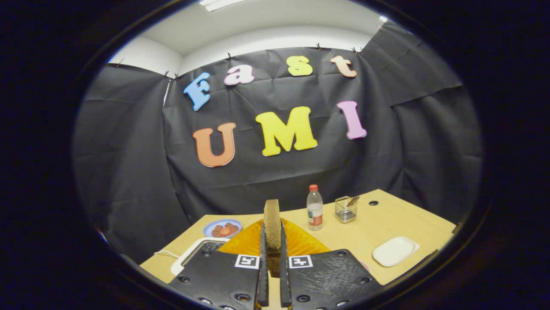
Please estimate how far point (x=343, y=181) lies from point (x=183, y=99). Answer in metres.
Best guess: 1.393 metres.

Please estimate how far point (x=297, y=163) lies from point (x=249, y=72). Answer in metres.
Best guess: 0.828 metres.

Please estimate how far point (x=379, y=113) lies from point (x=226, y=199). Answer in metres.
Best guess: 1.322 metres.

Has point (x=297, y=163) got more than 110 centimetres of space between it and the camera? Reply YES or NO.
NO.

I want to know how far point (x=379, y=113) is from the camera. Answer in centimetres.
Depth: 79.5 centimetres.

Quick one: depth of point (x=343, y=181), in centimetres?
Around 87.1 centimetres.

